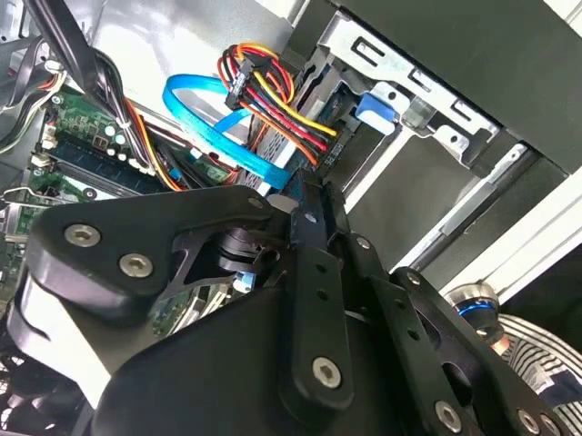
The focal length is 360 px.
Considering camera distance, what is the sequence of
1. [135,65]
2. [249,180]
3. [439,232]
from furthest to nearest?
[135,65], [249,180], [439,232]

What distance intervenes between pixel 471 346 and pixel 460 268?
0.089 meters

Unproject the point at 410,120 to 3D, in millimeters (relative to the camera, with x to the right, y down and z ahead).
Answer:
(53, -42, 158)

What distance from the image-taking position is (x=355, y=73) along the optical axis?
0.505ft

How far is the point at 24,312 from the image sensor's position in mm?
71

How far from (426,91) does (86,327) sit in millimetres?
130

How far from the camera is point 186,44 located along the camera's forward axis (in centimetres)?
27.4

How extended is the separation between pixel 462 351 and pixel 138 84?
294mm

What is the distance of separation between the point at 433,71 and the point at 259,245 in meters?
0.086

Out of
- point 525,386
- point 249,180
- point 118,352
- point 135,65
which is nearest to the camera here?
point 118,352

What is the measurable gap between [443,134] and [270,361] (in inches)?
5.06

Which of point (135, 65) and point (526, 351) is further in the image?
point (526, 351)

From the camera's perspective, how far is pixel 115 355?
0.205 feet

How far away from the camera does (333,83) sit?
0.159 meters

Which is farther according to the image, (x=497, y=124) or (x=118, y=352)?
(x=497, y=124)

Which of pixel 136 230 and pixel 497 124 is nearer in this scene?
pixel 136 230

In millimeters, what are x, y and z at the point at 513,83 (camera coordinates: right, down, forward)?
(81, -48, 129)

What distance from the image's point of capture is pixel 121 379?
5.4cm

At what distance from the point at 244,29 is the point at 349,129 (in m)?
0.164

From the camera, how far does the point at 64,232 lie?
0.068m

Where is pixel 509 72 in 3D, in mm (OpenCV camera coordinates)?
(79, -51, 127)

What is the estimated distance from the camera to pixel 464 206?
0.543ft

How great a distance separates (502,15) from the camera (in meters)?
0.117
